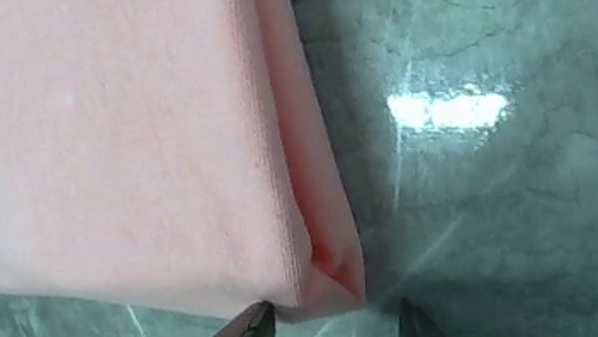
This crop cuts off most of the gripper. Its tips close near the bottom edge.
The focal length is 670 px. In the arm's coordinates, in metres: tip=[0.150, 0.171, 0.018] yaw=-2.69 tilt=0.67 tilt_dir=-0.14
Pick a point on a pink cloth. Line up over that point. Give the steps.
Pink cloth: at (60, 96)
Spot straight below the gripper: (334, 321)
Gap right in the picture ≈ -0.079 m
Gap up in the picture ≈ 0.039 m
Picture right, in the arm's axes = (cos(yaw), sin(yaw)) = (cos(-2.69), sin(-2.69)) = (-0.900, -0.436)
Picture up, in the arm's axes = (-sin(yaw), cos(yaw)) = (0.436, -0.900)
Move = gap right × picture right + gap up × picture up = -0.079 × (-0.900, -0.436) + 0.039 × (0.436, -0.900) = (0.088, -0.001) m
New position = tip + move = (0.150, 0.171) + (0.088, -0.001) = (0.238, 0.170) m
Distance to move = √(0.088² + (-0.001)²) = 0.088 m
Already lined up (within 0.02 m)? 0.088 ≥ 0.02, so no
